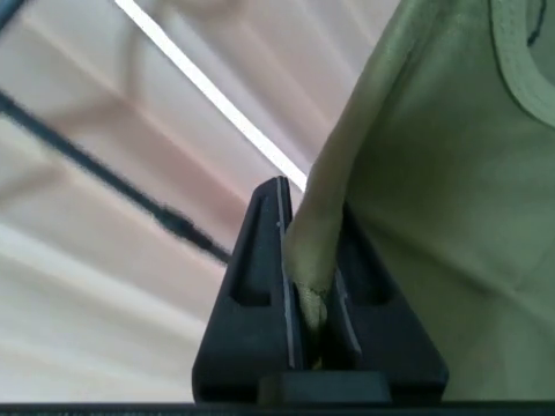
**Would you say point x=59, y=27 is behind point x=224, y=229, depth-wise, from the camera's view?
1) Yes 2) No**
2) No

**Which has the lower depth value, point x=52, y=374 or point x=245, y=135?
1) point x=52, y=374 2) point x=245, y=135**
2) point x=245, y=135

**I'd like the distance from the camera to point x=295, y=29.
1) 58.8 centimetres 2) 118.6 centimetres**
1) 58.8 centimetres

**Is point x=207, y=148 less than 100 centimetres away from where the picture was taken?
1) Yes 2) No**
1) Yes

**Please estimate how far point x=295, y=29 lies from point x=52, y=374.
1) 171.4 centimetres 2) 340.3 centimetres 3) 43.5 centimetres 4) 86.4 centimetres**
4) 86.4 centimetres

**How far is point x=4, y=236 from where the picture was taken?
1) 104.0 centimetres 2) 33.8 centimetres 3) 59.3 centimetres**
3) 59.3 centimetres

